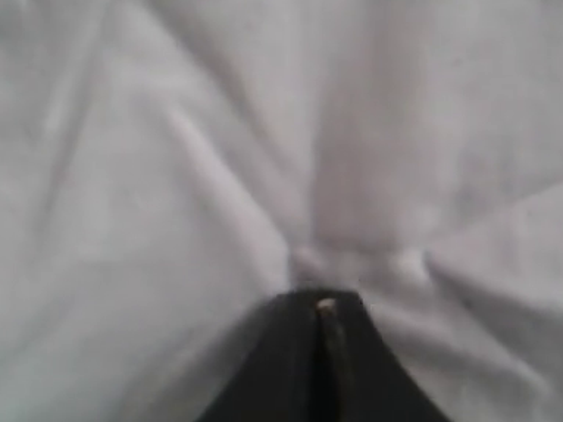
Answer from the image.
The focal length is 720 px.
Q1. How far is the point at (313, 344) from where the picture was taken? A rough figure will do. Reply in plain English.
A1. The distance from the camera to the point at (313, 344) is 10 cm.

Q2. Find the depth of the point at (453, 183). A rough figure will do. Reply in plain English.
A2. The point at (453, 183) appears at a camera distance of 13 cm.

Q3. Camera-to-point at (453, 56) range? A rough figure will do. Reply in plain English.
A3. The camera is separated from the point at (453, 56) by 12 cm.

